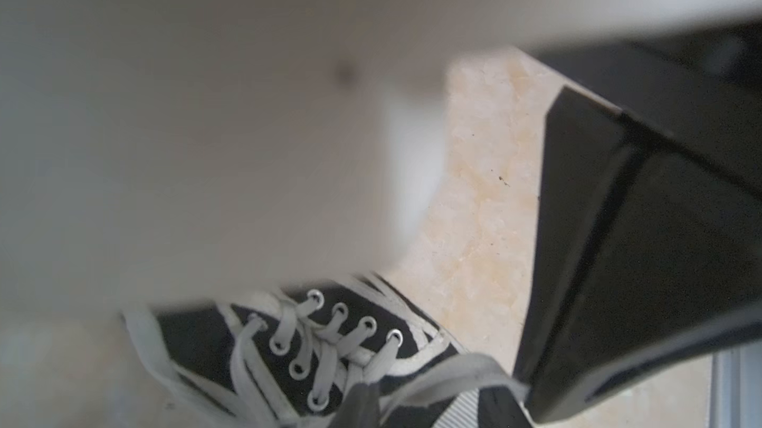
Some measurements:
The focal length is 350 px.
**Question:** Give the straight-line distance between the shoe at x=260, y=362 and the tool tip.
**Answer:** 73 mm, roughly.

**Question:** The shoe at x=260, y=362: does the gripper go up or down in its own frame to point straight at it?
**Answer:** It's down.

